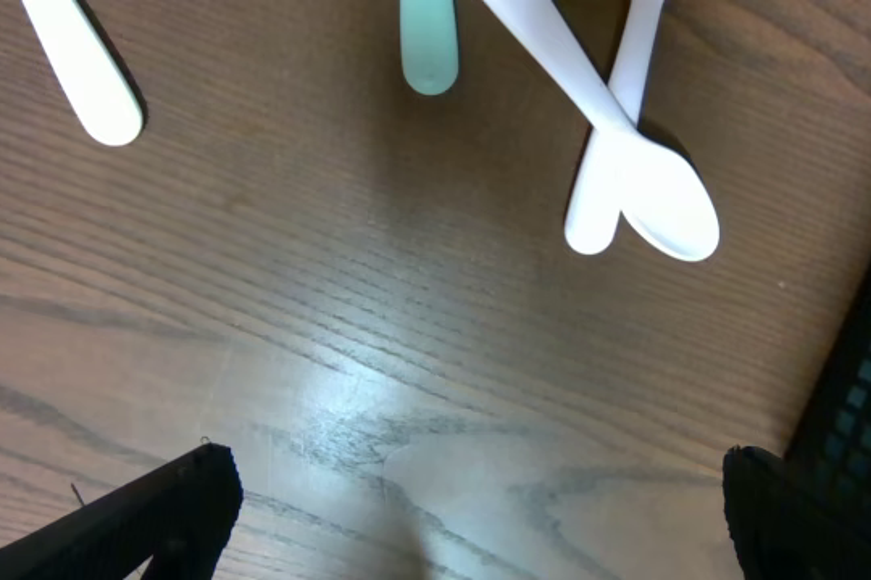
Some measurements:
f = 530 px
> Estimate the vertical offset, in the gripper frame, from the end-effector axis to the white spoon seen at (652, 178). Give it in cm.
up by 2.0
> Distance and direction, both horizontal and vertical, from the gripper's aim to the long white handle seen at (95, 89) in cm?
left by 14.6, then up by 5.4
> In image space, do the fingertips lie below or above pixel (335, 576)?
above
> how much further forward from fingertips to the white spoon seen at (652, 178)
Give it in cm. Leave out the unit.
14.2
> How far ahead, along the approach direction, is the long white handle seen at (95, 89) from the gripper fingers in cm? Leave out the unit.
14.4
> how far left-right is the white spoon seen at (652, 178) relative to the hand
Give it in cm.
right by 7.4
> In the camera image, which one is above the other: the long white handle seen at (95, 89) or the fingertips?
the long white handle seen at (95, 89)
